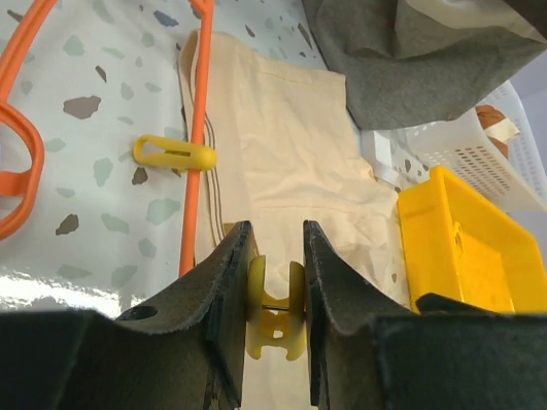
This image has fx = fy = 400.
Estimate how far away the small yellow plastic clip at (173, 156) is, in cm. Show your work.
Actual size ≈ 1.5 cm
Endpoints: (172, 168), (177, 140)
Size in the image = √((177 - 172)² + (168 - 140)²) = 28 px
Depth = focal length × actual size / size in the image = 400 × 1.5 / 28 = 21.4 cm
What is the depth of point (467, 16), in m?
0.347
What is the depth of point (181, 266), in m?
0.197
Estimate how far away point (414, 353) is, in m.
0.032
